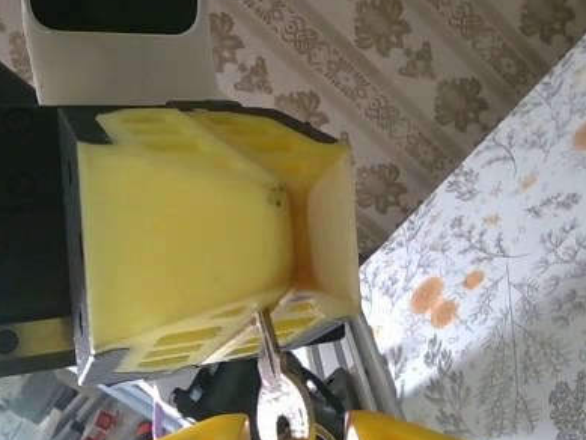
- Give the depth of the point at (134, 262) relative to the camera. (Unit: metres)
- ~0.088 meters
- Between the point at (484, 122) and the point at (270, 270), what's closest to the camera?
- the point at (270, 270)
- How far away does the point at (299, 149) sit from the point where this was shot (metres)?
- ~0.106 meters
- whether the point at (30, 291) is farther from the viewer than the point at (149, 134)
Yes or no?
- yes
